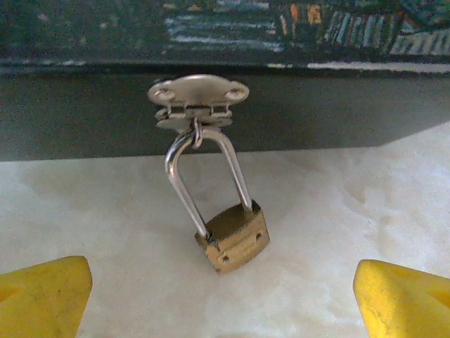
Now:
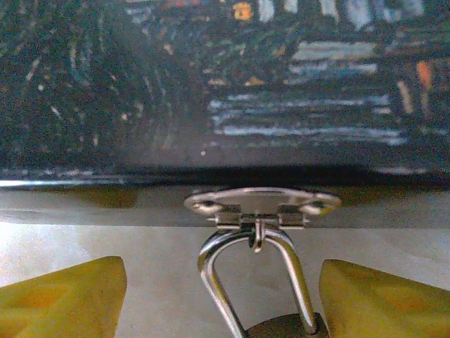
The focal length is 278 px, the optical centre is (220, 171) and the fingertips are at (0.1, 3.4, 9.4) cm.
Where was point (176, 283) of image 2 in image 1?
[121, 205]
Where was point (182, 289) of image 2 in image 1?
[127, 210]
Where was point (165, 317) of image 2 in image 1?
[114, 232]
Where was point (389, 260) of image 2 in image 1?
[290, 173]
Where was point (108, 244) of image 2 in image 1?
[51, 179]
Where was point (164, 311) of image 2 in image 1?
[112, 228]
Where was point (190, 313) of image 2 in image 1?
[136, 227]
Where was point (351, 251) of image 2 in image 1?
[263, 167]
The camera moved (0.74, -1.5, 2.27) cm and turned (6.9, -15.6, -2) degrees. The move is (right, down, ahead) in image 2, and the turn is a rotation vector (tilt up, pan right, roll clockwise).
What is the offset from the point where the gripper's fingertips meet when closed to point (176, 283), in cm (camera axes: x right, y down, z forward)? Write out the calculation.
Same point in image 1: (121, 205)
Lens distortion: small
With the camera's turn undone = (121, 205) rotated by (-6.9, 15.6, 2) degrees = (198, 235)
Parallax in y = 235 - 283 = -48 px
Pixels from centre = 235 - 171 = 64 px
Depth = (focal length · move down - pixels from centre · move ahead) / parallax = (278 · (-1.5) - 64 · 2.27) / (-48) = (-417 - 145.28) / (-48) = -562.28 / (-48) = 11.7 cm
Right of the camera = (x - centre x) · depth / focal length = (176 - 220) · 11.7 / 278 = -1.9 cm
Down from the camera = (y - centre y) · depth / focal length = (283 - 171) · 11.7 / 278 = 4.7 cm
From the fingertips = (right, down, depth) - fingertips = (-1.9, 4.7, 11.7) - (0.1, 3.4, 9.4) = (-2.0, 1.3, 2.3) cm
Would closing now pinch that exact spot? no
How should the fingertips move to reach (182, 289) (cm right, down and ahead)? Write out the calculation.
Same point in image 1: (127, 210)
Lens distortion: small
With the camera's turn undone = (127, 210) rotated by (-6.9, 15.6, 2) degrees = (203, 240)
Parallax in y = 240 - 289 = -49 px
Pixels from centre = 240 - 171 = 69 px
Depth = (focal length · move down - pixels from centre · move ahead) / parallax = (278 · (-1.5) - 69 · 2.27) / (-49) = (-417 - 156.63) / (-49) = -573.63 / (-49) = 11.7 cm
Right of the camera = (x - centre x) · depth / focal length = (182 - 220) · 11.7 / 278 = -1.6 cm
Down from the camera = (y - centre y) · depth / focal length = (289 - 171) · 11.7 / 278 = 5.0 cm
From the fingertips = (right, down, depth) - fingertips = (-1.6, 5.0, 11.7) - (0.1, 3.4, 9.4) = (-1.7, 1.6, 2.3) cm
Would closing now pinch that exact spot? no
